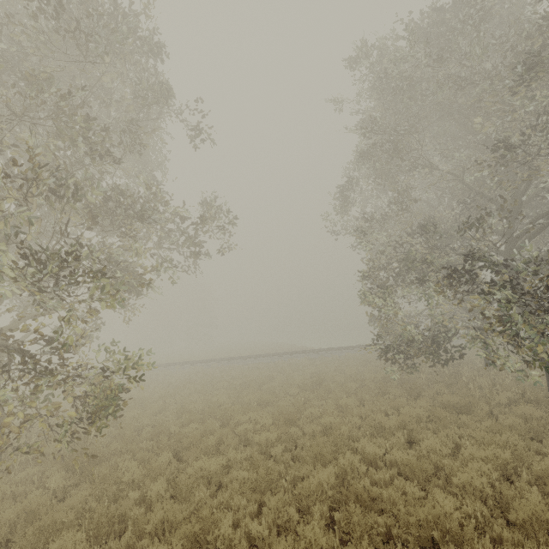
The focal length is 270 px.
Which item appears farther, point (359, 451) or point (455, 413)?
point (455, 413)

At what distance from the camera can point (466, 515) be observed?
489 cm

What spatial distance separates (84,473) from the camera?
7199mm

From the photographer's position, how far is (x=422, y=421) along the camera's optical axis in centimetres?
905

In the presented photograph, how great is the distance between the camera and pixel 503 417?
29.1ft

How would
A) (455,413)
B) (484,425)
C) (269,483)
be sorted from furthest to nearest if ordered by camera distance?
(455,413)
(484,425)
(269,483)

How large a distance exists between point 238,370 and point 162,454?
15.3 meters

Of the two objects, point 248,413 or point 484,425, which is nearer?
point 484,425

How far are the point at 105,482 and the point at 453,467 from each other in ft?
26.0

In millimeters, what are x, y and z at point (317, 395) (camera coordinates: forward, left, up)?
(13062, -2061, -5735)

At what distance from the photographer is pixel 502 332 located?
7.06 m

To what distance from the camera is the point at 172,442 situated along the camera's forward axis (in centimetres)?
850

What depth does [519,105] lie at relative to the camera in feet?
25.2

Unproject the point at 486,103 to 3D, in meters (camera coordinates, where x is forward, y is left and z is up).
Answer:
(8.14, -6.30, 5.08)

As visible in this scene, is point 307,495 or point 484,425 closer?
point 307,495

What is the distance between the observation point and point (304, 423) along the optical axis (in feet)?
31.8

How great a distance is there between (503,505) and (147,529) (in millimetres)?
6292

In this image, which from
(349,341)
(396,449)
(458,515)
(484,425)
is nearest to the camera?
(458,515)

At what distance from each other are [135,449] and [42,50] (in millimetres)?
11269

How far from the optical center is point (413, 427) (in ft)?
27.2

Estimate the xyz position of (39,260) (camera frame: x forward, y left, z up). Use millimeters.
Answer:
(4953, 4233, 255)

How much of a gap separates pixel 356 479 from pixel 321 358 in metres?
19.4

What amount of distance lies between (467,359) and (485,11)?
17.7 metres
